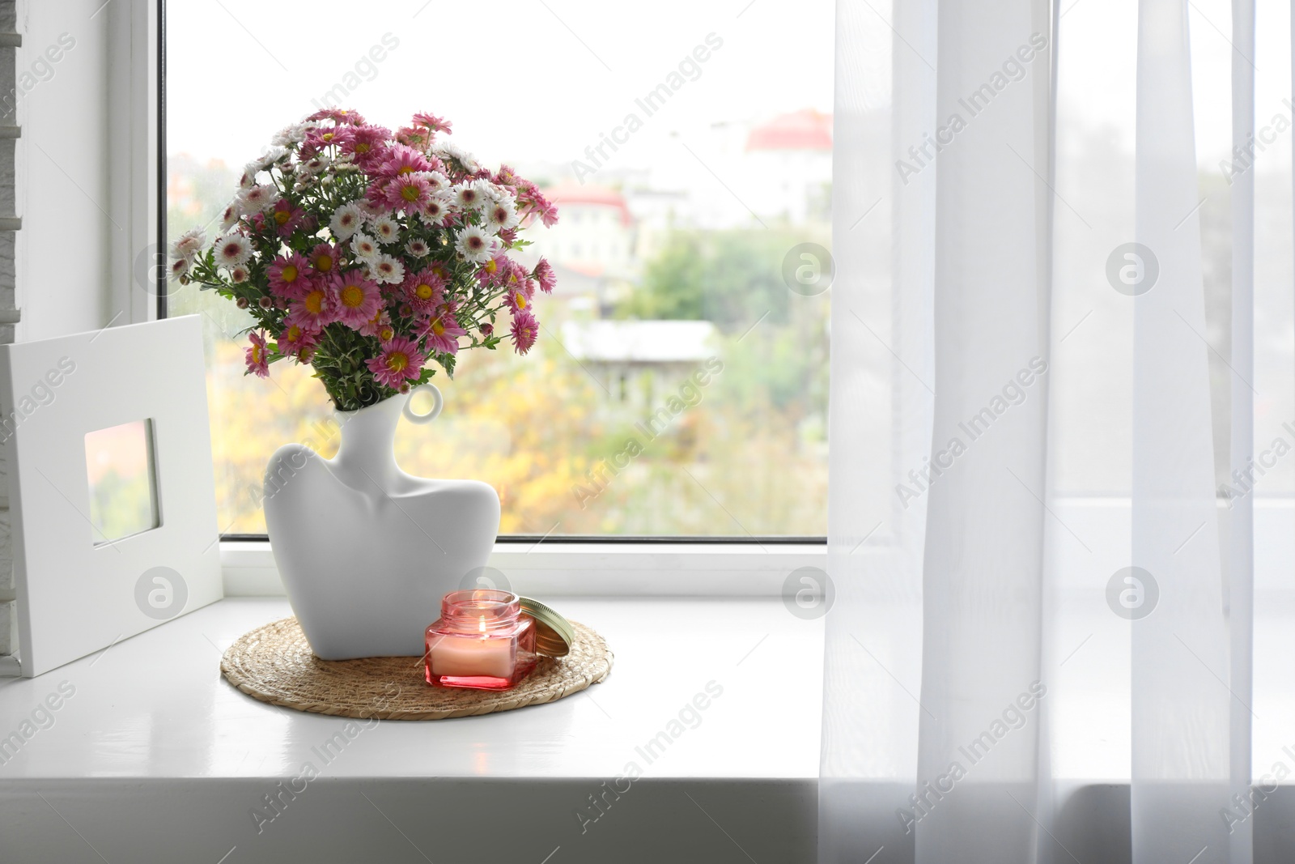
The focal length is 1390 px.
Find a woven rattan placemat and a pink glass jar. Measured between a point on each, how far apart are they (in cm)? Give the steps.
Woven rattan placemat: at (392, 680), depth ≈ 105.3 cm
Pink glass jar: at (479, 641), depth ≈ 103.7 cm
Difference in the image plane ≈ 7.6 cm
Depth difference = 105.3 - 103.7 = 1.6 cm
Total distance = sqrt(difference in the image plane^2 + depth difference^2) = sqrt(7.6^2 + 1.6^2) = 7.8 cm
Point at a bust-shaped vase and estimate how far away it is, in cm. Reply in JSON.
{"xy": [371, 535], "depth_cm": 107.0}
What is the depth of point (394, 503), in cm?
107.4
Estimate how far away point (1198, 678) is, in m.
0.93
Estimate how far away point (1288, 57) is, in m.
0.94
